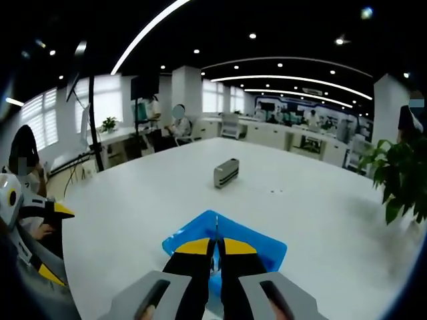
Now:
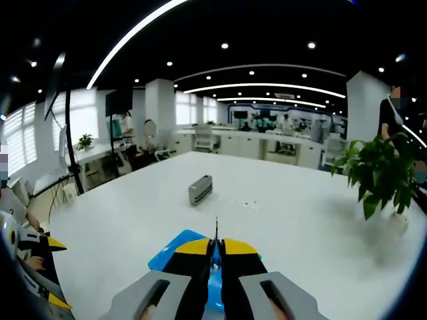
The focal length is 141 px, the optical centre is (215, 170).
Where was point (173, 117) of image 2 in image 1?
[200, 105]
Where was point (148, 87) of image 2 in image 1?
[175, 73]
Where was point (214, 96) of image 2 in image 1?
[242, 86]
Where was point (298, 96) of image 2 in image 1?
[326, 93]
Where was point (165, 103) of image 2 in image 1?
[191, 90]
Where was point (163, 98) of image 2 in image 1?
[190, 85]
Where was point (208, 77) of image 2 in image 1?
[236, 67]
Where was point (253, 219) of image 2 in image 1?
[278, 207]
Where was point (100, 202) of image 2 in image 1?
[120, 179]
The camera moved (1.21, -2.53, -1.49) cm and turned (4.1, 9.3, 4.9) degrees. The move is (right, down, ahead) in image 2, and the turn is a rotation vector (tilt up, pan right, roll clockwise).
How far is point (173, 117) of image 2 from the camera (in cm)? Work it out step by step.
Same point in image 1: (200, 105)
Lens distortion: too large to triangulate
Depth by eye ~ 417.8 cm
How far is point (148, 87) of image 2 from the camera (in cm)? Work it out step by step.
Same point in image 1: (175, 73)
Lens distortion: too large to triangulate
Depth by eye ~ 344.5 cm
